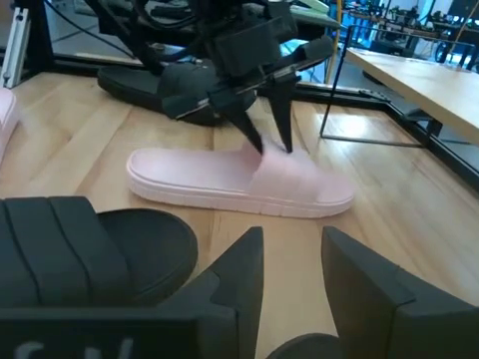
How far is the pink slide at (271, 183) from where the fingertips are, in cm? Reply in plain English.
roughly 22.6 cm
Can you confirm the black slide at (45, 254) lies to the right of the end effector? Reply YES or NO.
NO
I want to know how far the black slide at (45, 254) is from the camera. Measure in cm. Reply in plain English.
Looks like 18.4 cm.
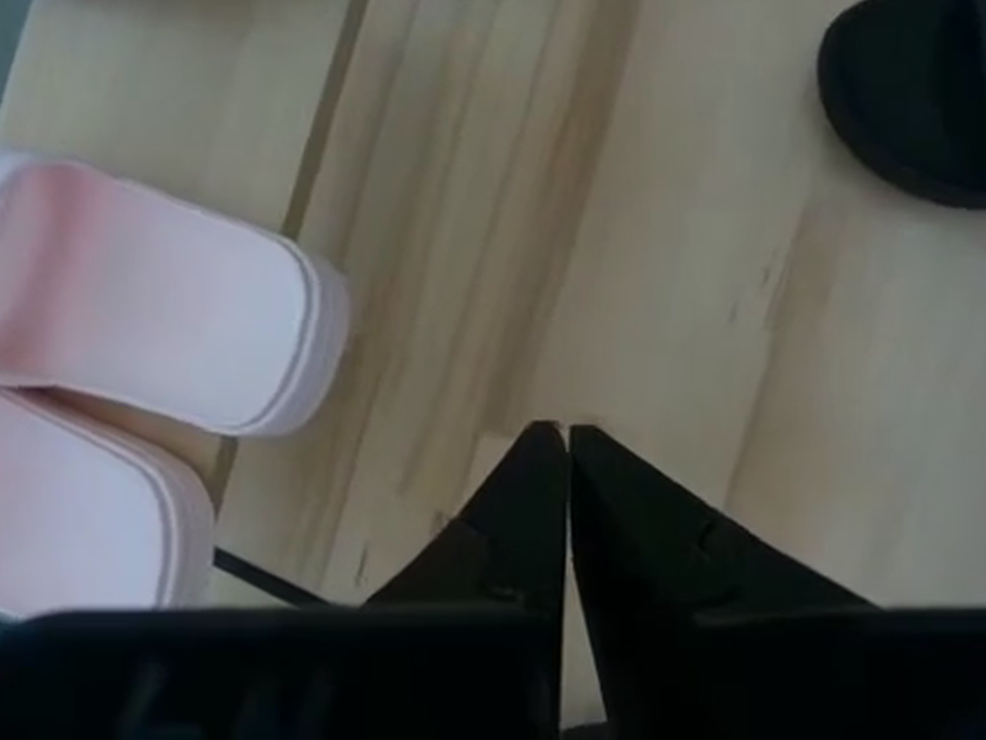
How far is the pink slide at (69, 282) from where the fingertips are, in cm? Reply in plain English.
roughly 26.6 cm
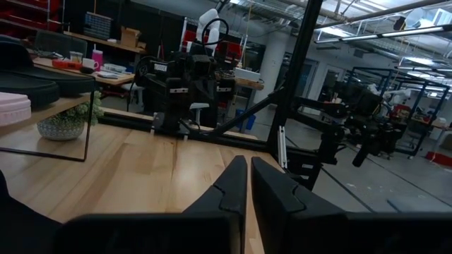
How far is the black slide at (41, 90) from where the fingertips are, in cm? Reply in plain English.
roughly 32.0 cm
